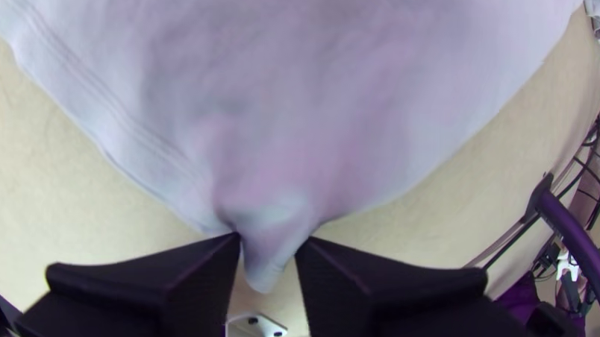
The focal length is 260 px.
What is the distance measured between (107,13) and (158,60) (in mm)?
27

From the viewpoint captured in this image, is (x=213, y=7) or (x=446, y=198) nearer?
(x=213, y=7)

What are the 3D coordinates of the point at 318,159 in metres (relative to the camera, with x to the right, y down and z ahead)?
(0.007, -0.003, 0.102)

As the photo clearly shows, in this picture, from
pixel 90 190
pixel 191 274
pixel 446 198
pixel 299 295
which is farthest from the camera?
pixel 299 295

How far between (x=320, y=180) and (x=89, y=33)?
4.19 inches

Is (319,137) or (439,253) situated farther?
(439,253)

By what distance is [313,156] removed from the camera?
10.1 centimetres

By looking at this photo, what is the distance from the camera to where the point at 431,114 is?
0.103m

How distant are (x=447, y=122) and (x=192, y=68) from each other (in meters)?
0.110

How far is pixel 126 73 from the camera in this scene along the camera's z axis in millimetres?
68

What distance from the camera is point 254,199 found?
3.98 inches

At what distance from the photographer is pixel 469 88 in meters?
0.099

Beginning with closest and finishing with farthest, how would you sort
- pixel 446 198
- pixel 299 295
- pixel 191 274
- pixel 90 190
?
1. pixel 191 274
2. pixel 90 190
3. pixel 446 198
4. pixel 299 295

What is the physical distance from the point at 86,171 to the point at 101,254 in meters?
0.059

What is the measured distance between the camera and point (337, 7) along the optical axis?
0.240 ft

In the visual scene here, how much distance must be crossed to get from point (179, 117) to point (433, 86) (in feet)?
0.334

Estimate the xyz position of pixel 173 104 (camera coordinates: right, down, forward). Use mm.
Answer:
(-42, -22, 78)

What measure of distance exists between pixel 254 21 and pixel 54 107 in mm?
84

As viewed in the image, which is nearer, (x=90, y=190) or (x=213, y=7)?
(x=213, y=7)

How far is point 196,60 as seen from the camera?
0.073 meters

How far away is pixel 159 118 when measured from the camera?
0.259 feet

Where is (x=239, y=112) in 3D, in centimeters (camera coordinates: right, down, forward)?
(-2.0, -1.9, 8.6)

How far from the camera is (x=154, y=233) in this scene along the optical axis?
106 millimetres
